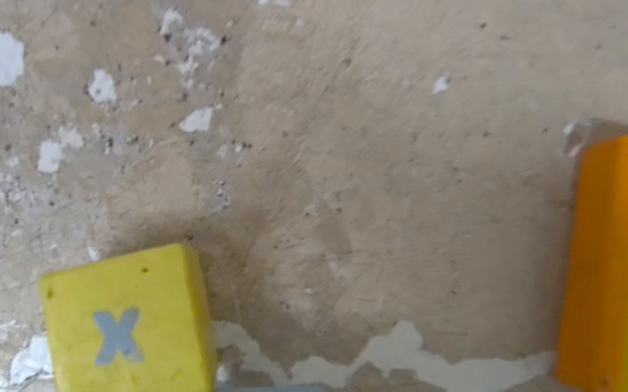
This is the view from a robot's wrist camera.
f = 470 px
**Question:** Which sits closer to the camera, the yellow cube at (128, 337) or the spot at pixel (428, 9), in this frame?
**Answer:** the yellow cube at (128, 337)

**Question:** Find the distance between the spot at pixel (347, 334) and the camera. (in cm)
**Answer:** 12.2 cm

**Question:** How much further from the camera does the spot at pixel (178, 224) appear to be than the spot at pixel (96, 319)? (in cm)
**Answer:** 3.3 cm

**Question:** Determine whether the spot at pixel (317, 179) is positioned at a distance of less than 17 cm from the camera. (Y/N)
**Answer:** Y

**Question:** The yellow cube at (128, 337) and the spot at pixel (347, 334): distance? (in cm)
**Answer:** 5.8 cm

